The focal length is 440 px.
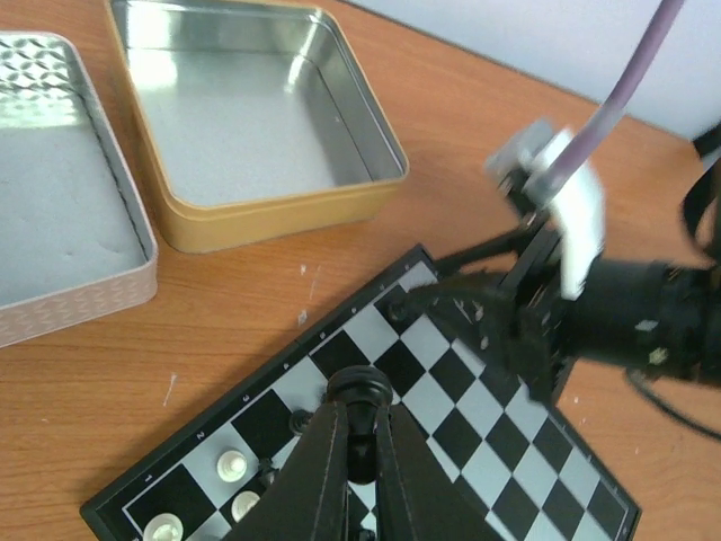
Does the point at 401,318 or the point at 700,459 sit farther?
the point at 700,459

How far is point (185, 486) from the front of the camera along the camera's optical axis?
0.230 m

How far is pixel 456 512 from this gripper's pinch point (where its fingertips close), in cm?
4.2

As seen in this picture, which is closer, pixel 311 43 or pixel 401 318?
pixel 401 318

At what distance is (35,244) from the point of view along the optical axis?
0.261 m

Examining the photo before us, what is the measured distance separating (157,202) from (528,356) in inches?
9.38

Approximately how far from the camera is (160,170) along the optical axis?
25.9cm

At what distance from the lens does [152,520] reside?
21.5 centimetres

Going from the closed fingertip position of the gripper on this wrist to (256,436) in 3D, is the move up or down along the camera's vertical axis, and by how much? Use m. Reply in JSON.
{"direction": "down", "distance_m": 0.061}

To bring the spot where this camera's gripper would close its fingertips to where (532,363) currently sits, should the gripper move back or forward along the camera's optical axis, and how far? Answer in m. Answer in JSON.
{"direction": "forward", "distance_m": 0.125}

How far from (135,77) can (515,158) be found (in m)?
0.299

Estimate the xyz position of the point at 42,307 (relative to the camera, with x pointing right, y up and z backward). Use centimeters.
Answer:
(-15.6, -1.8, -21.7)

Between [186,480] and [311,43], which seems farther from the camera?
[311,43]

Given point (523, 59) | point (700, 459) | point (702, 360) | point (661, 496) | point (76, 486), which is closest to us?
point (702, 360)

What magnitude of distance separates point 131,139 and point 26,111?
2.54 inches

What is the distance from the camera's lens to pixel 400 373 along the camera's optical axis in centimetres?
31.1

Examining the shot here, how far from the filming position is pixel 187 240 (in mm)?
286

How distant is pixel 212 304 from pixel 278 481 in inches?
9.66

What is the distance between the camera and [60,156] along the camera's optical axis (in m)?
0.290

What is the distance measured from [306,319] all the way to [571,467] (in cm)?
23.4

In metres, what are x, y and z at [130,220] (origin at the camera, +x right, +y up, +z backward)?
(-0.150, 0.034, -0.291)

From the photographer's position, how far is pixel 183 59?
0.364 meters

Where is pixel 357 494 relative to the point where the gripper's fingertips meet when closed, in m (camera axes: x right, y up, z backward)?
(-0.001, -0.099, -0.169)

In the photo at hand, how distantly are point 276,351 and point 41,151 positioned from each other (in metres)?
0.203

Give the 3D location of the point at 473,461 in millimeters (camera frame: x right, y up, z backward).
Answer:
(81, -132, -305)

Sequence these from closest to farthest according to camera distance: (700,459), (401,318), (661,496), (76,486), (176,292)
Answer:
(76,486) → (176,292) → (401,318) → (661,496) → (700,459)

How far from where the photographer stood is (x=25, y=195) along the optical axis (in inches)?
10.66
